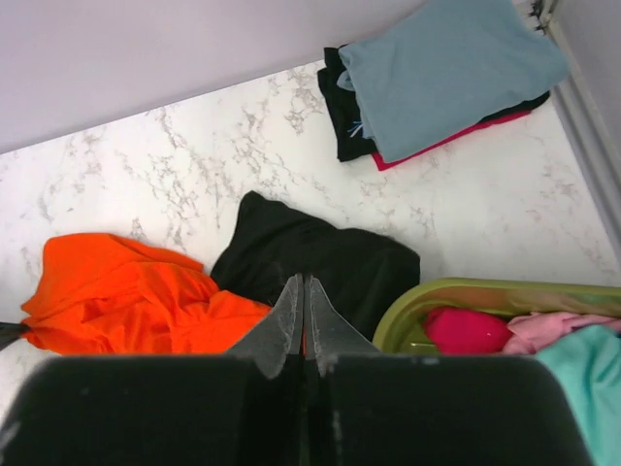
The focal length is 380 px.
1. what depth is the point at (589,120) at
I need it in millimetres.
The camera sees the point at (589,120) at a depth of 526 mm.
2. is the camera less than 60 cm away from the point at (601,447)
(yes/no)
yes
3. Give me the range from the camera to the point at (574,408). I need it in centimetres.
The distance from the camera to the point at (574,408) is 32 cm.
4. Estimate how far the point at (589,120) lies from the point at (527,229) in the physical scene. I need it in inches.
In the real scene, the point at (527,229) and the point at (589,120) are separated by 8 in, point to point.
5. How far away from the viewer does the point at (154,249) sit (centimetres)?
Measured from the camera, the point at (154,249) is 60 cm away.
